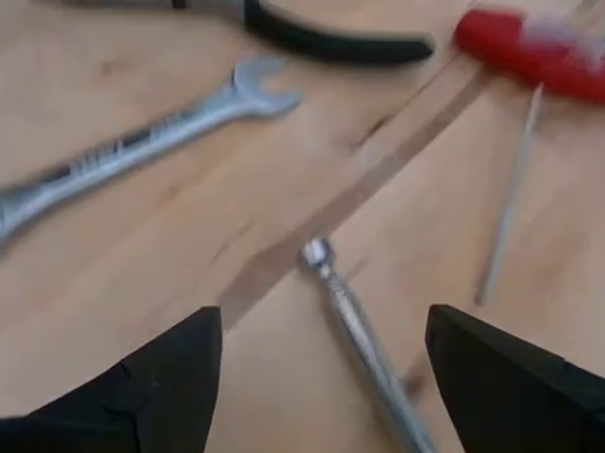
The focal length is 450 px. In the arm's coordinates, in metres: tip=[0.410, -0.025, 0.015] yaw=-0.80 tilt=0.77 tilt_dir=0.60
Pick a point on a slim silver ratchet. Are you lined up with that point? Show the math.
Slim silver ratchet: at (371, 349)
Where the gripper would land if it went straight down: (307, 347)
Error right in the picture ≈ 0.018 m
Error up in the picture ≈ -0.002 m
Picture right, in the arm's axes = (cos(yaw), sin(yaw)) = (cos(-0.80), sin(-0.80)) = (0.697, -0.717)
Picture up, in the arm's axes = (-sin(yaw), cos(yaw)) = (0.717, 0.697)
Move = error right * picture right + error up * picture up = 0.018 * (0.697, -0.717) + (-0.002) * (0.717, 0.697) = (0.011, -0.014) m
Target = tip + move = (0.410, -0.025) + (0.011, -0.014) = (0.421, -0.039) m
Distance to move = sqrt(0.011^2 + (-0.014)^2) = 0.018 m
Lined up (within 0.02 m)? 0.018 < 0.02, so yes
